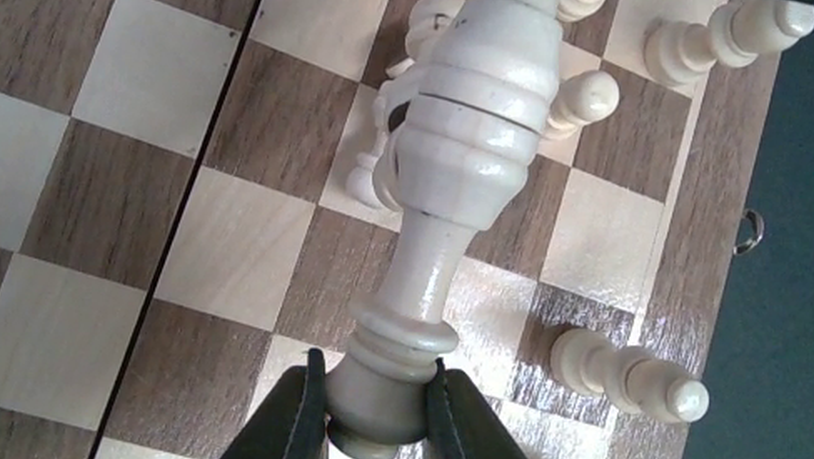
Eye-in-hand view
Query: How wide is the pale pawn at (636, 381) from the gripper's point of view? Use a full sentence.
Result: The width across the pale pawn at (636, 381) works out to 0.6in.
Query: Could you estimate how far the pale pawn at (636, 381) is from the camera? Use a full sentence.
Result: The estimated depth of the pale pawn at (636, 381) from the camera is 5.3in.
